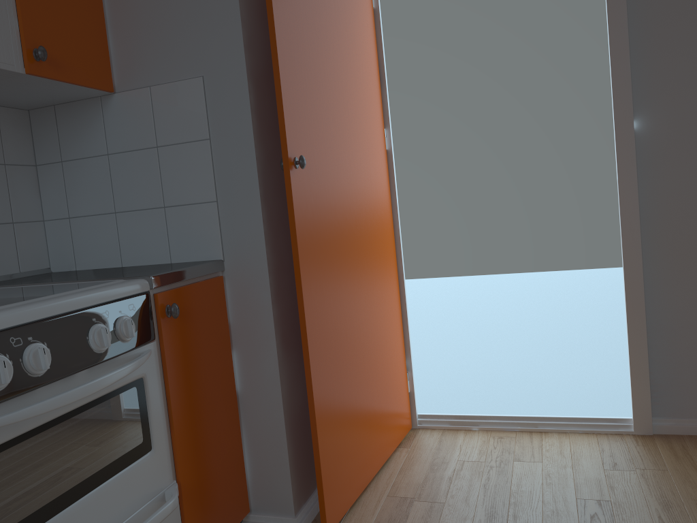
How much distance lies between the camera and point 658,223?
2257 mm

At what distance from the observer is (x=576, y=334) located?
8.36m

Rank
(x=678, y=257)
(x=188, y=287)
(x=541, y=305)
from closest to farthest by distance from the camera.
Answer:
1. (x=188, y=287)
2. (x=678, y=257)
3. (x=541, y=305)

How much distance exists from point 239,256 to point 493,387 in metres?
5.27

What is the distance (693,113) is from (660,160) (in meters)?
0.19

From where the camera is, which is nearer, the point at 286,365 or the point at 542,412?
the point at 286,365

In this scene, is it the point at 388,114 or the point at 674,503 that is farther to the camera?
the point at 388,114

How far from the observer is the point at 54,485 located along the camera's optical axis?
117 cm

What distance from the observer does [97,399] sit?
130 centimetres

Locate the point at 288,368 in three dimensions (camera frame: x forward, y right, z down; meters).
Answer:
(1.88, -0.13, 0.35)

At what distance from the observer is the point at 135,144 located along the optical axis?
189cm

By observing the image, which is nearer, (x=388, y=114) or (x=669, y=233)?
(x=669, y=233)

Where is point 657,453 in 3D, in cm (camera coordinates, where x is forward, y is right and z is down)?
(216, 117, 71)

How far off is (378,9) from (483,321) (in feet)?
26.3

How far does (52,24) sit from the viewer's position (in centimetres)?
166

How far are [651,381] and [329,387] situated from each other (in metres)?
1.32

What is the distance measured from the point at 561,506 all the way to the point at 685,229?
1.12 metres

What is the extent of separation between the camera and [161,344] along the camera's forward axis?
5.01 feet

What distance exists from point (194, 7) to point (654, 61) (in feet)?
5.39

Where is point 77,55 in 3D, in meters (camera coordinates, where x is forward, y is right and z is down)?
(1.75, -0.73, -0.58)

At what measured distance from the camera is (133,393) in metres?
1.41

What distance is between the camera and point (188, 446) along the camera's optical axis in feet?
5.23

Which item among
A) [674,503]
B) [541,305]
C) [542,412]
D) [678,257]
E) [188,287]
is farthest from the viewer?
[541,305]
